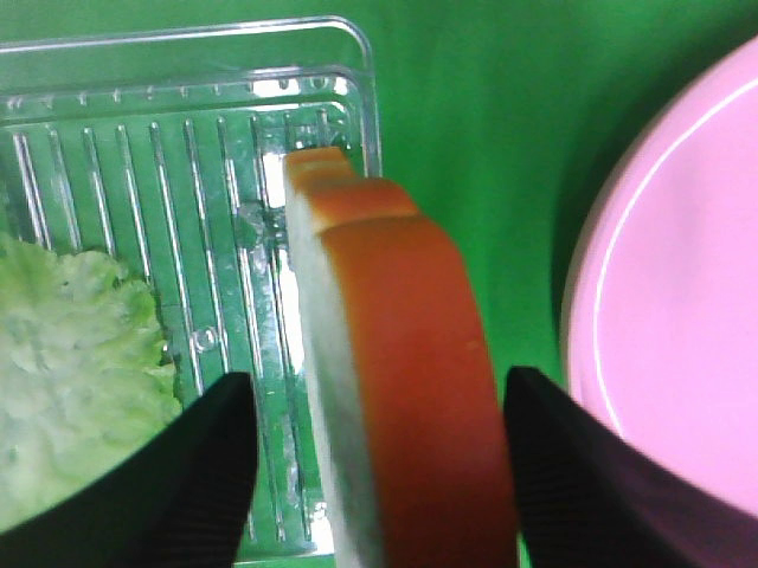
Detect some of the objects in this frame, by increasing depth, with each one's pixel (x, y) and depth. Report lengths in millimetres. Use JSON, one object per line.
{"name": "clear plastic tray", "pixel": [161, 152], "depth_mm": 198}
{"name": "green lettuce", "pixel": [84, 383], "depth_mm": 203}
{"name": "pink plate", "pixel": [660, 335], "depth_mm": 207}

